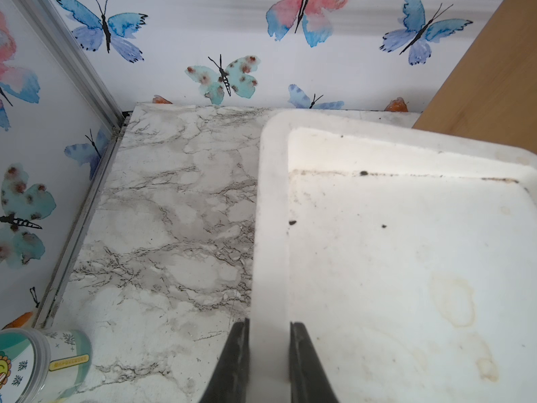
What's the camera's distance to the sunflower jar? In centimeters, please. around 23.2 centimetres
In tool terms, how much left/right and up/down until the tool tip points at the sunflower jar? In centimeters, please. left: 24.4 centimetres; down: 15.5 centimetres
